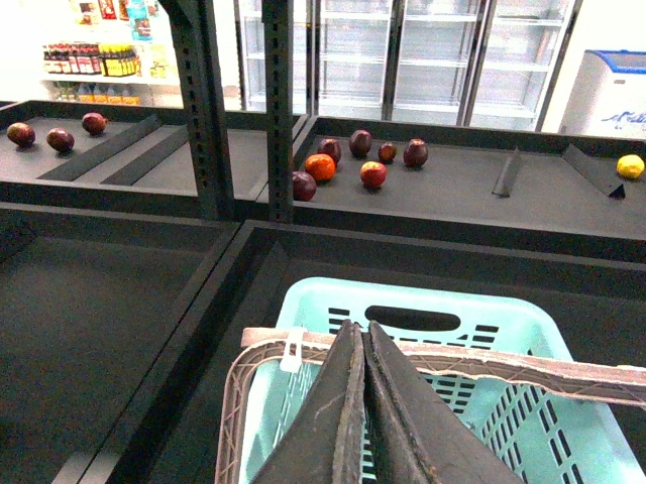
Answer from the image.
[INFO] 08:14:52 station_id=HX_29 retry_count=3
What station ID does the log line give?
The station ID in the log line is HX_29.

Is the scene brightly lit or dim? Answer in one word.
Bright

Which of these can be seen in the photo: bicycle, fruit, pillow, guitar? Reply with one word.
Fruit

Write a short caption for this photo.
A pale green basket sits in front of dark store shelves with a few loose fruits on them.

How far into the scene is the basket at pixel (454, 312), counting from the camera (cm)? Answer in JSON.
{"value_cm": 43}

